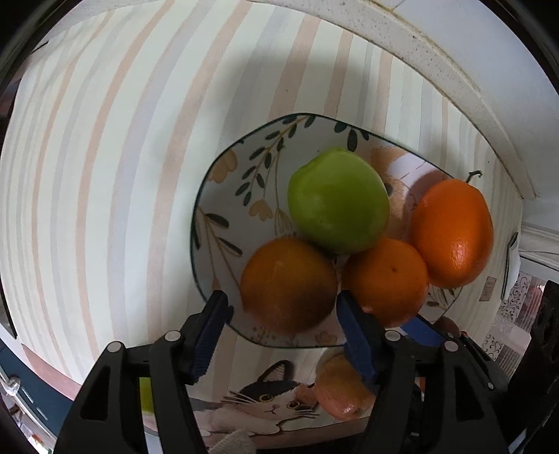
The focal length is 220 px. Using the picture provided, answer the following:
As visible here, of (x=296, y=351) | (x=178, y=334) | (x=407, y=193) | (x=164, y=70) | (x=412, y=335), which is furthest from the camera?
(x=296, y=351)

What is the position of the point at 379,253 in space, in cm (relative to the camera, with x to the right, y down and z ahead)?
(5.9, 1.0, 11.8)

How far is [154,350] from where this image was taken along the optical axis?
0.203ft

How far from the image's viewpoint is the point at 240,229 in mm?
132

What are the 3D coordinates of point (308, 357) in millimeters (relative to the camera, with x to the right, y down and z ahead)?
(27, 114, 180)

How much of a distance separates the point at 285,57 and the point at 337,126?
78mm

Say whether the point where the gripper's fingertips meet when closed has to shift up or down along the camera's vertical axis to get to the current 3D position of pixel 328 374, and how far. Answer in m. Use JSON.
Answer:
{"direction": "down", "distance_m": 0.087}

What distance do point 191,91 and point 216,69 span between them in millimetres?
25

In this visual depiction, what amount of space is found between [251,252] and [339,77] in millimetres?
155

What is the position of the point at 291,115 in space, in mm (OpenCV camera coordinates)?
(6, -69, 108)

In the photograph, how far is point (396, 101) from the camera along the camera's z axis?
14.7 centimetres

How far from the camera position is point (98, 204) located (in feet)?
0.386

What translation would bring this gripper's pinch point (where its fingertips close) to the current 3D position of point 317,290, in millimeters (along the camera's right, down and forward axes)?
(18, -9, -29)

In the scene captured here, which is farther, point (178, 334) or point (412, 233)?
point (412, 233)

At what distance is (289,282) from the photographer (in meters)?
0.099

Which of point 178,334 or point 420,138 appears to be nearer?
point 178,334

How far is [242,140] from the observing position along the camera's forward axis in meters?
0.105

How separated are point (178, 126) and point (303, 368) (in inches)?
9.21

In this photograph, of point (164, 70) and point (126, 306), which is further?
point (126, 306)

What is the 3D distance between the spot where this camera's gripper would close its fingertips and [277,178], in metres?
0.072

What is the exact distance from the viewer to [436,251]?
4.46 inches

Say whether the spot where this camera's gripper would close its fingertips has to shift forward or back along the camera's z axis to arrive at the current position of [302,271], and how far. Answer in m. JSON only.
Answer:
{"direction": "back", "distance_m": 0.028}

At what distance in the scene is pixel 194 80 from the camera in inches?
4.52

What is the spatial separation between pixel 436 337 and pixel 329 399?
4.03 inches

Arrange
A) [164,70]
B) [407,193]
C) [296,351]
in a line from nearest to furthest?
[164,70] < [407,193] < [296,351]

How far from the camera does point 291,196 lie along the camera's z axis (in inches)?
4.20

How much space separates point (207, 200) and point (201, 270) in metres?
0.040
